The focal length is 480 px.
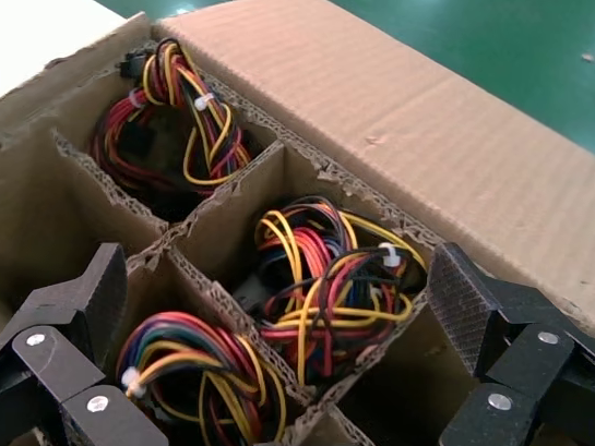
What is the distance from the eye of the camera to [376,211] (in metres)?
0.219

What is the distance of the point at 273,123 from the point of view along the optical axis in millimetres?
234

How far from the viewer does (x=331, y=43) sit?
0.909 ft

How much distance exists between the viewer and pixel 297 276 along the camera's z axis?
0.197 meters

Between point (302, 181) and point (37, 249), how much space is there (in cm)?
16.6

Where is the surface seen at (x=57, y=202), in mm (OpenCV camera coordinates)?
(-139, -12, 261)

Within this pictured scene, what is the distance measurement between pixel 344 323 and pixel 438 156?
98 mm

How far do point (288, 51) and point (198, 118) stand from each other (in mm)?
70

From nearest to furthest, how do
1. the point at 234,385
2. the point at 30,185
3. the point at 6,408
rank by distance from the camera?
the point at 6,408, the point at 234,385, the point at 30,185

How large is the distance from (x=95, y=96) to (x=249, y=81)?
0.276 feet

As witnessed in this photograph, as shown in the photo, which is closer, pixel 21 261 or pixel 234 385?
pixel 234 385

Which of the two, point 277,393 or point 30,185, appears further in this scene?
point 30,185

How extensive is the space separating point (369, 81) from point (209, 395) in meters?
0.180

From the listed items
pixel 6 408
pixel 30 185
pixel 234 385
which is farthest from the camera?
pixel 30 185

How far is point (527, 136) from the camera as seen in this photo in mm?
261

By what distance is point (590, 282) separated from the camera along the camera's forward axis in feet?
0.671

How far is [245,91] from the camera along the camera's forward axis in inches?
9.36

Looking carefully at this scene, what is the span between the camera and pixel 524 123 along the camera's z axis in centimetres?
26.9

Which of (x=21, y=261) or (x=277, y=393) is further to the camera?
(x=21, y=261)

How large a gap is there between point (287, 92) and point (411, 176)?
73mm

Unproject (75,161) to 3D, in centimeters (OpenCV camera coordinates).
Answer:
(-10.4, -2.9, 21.5)

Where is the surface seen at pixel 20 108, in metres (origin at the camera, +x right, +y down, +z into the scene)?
(-0.135, -0.056, 0.219)

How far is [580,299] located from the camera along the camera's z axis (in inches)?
7.78
